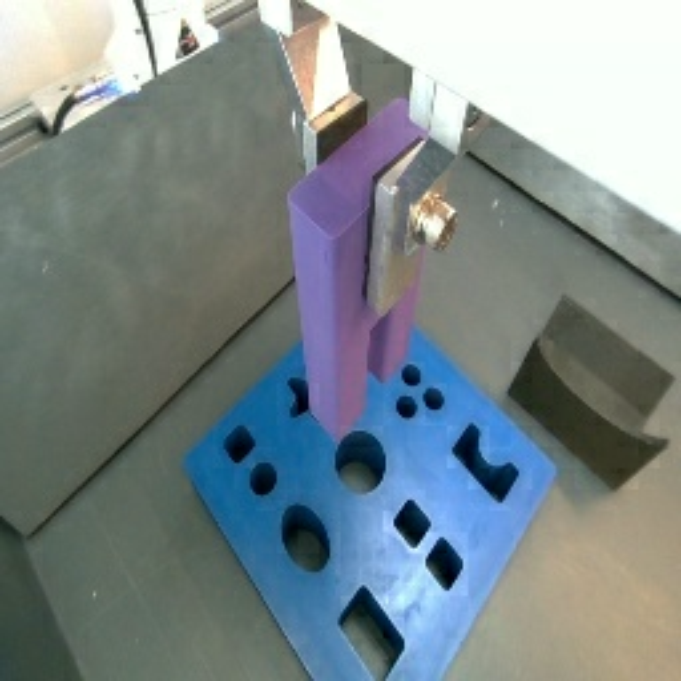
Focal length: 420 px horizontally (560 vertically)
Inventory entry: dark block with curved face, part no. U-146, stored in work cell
Q1. Could you estimate how far the surface at (x=352, y=472) is from the camera in meters? Number only.
A1. 0.402

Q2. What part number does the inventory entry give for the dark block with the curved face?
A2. U-146

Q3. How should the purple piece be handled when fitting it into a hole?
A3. Keep it upright, align it, lower gently

Q4. what depth is the dark olive curved block at pixel (x=594, y=387) at
Answer in meters. Number only.
A4. 0.444

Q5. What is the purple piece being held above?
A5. A blue board with holes

Q6. Give the depth of the blue block at pixel (x=371, y=506) relative to the camera. Answer in meters. Number only.
A6. 0.341

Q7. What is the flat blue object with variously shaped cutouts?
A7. A shape-sorting or peg-insertion board

Q8. Which has the lower depth value, the surface at (x=567, y=259) or the surface at (x=464, y=629)?
A8. surface at (x=464, y=629)

